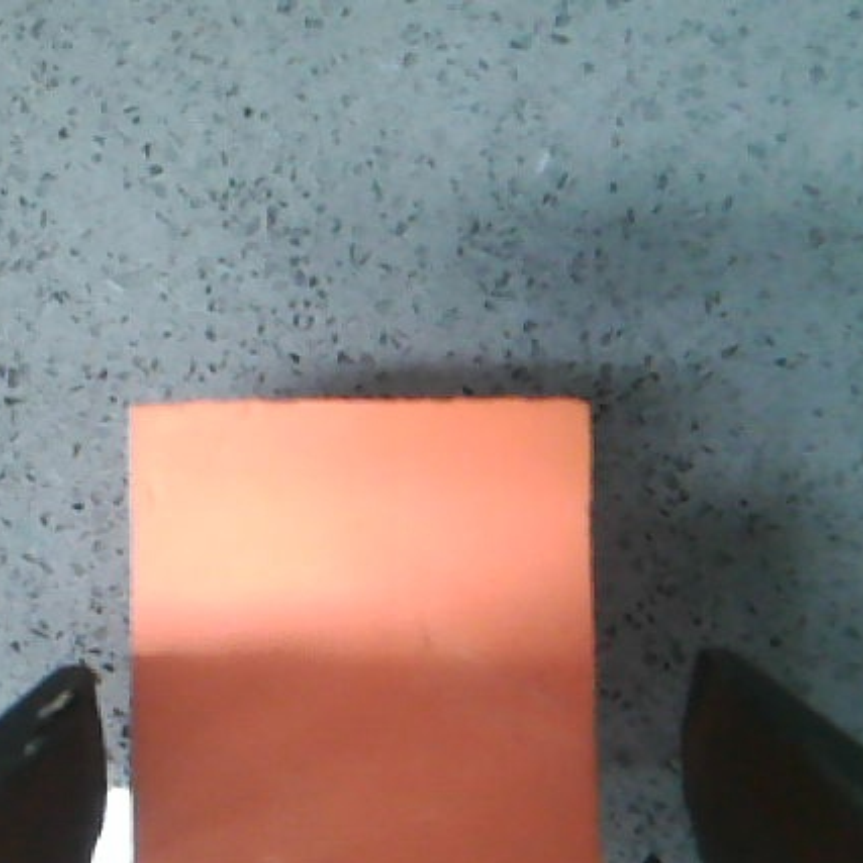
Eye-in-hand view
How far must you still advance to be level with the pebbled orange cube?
1.0 centimetres
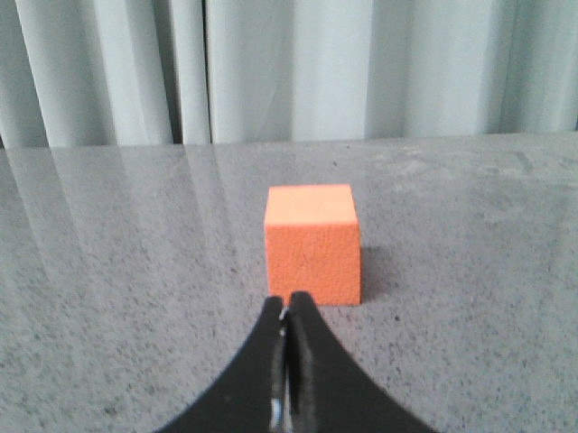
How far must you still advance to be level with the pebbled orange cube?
15.1 centimetres
